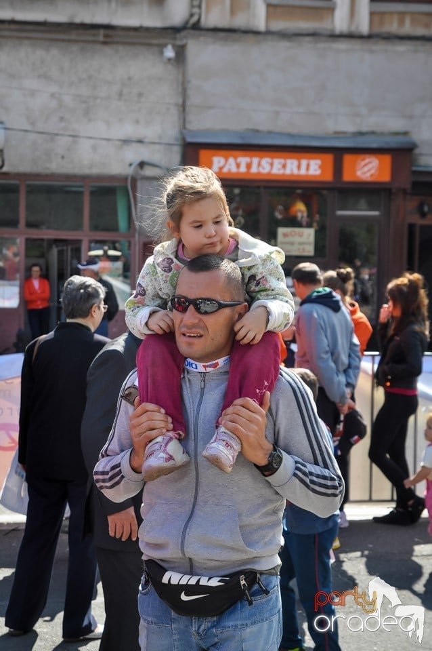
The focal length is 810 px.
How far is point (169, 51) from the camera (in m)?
14.648
